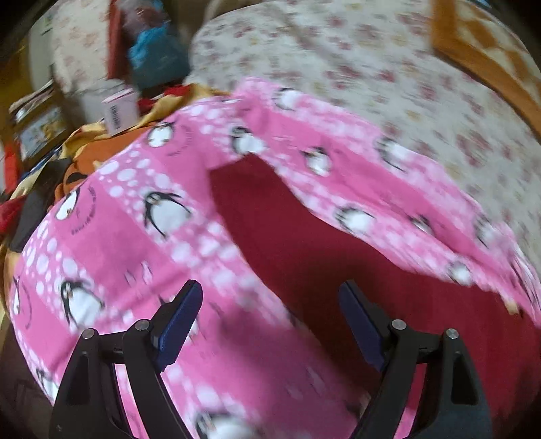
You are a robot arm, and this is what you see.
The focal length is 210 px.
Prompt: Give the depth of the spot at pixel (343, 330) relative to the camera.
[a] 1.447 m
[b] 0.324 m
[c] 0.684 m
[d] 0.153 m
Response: d

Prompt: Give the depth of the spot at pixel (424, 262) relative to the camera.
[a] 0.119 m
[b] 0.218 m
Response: b

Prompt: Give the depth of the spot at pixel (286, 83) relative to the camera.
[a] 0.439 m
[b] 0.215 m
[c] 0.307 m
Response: c

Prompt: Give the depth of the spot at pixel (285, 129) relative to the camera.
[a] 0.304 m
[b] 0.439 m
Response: a

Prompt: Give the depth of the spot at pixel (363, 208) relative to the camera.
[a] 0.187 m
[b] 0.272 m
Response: b

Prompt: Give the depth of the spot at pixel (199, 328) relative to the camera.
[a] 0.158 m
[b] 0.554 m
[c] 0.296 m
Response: a

